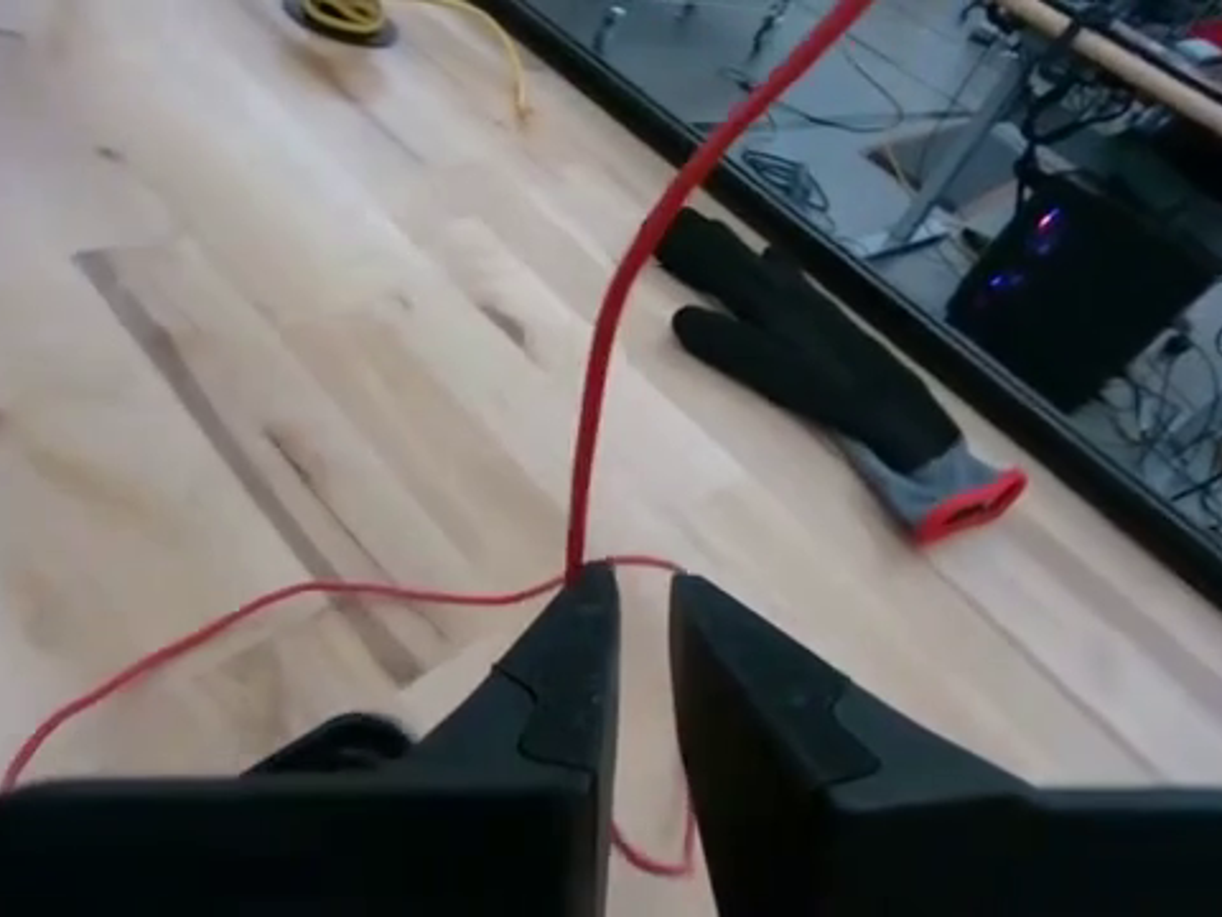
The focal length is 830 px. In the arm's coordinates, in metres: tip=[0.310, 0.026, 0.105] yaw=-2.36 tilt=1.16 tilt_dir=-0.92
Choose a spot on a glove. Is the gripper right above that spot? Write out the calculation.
Glove: pixel (782, 342)
Where the gripper would land: (465, 891)
Offset right in the picture ≈ 0.126 m
Offset up in the picture ≈ 0.247 m
Picture right, in the arm's axes = (cos(yaw), sin(yaw)) = (cos(-2.36), sin(-2.36)) = (-0.710, -0.704)
Picture up, in the arm's axes = (-sin(yaw), cos(yaw)) = (0.704, -0.710)
Move = offset right × picture right + offset up × picture up = 0.126 × (-0.710, -0.704) + 0.247 × (0.704, -0.710) = (0.084, -0.264) m
New position = tip + move = (0.310, 0.026) + (0.084, -0.264) = (0.394, -0.238) m
Distance to move = √(0.084² + (-0.264)²) = 0.277 m
Lined up (within 0.02 m)? 0.277 ≥ 0.02, so no
